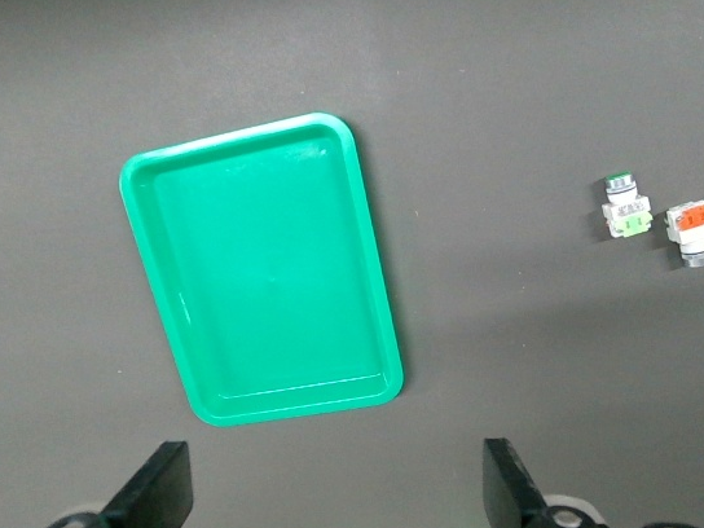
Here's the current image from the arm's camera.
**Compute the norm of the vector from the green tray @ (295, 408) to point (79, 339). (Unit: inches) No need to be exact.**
approx. 11in

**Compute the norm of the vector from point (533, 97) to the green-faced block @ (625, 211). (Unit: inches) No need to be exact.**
approx. 6in

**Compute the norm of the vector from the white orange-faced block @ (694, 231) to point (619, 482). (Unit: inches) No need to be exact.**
approx. 13in

